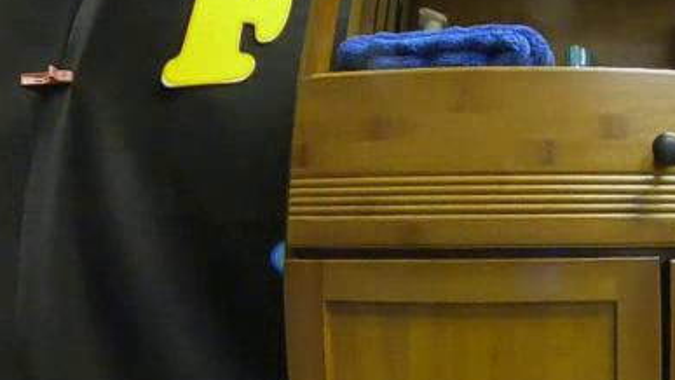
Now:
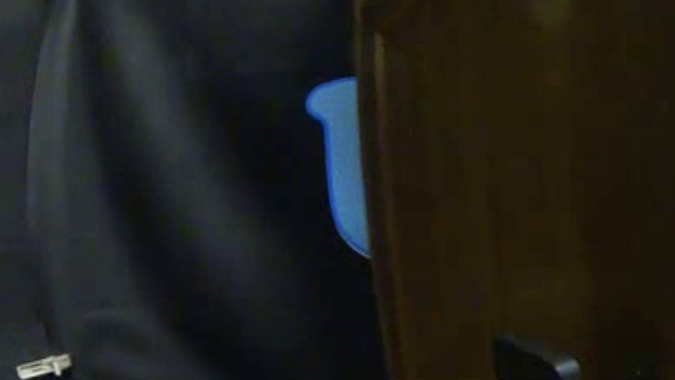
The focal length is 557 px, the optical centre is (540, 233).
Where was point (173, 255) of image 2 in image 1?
[145, 366]
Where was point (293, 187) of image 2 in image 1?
[255, 323]
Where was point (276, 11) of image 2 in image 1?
[247, 152]
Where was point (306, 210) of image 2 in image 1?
[264, 345]
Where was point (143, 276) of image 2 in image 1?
[117, 379]
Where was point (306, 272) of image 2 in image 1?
out of view
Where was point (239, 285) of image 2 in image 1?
out of view
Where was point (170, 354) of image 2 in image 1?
out of view
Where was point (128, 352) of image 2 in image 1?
out of view
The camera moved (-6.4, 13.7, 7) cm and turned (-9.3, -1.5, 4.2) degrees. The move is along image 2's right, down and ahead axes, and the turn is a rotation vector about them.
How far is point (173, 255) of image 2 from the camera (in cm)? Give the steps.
Same point in image 1: (145, 366)
Lens distortion: too large to triangulate
Depth ≈ 71.4 cm
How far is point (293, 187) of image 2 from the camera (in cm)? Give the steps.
Same point in image 1: (255, 323)
Lens distortion: too large to triangulate
Depth ≈ 74.1 cm
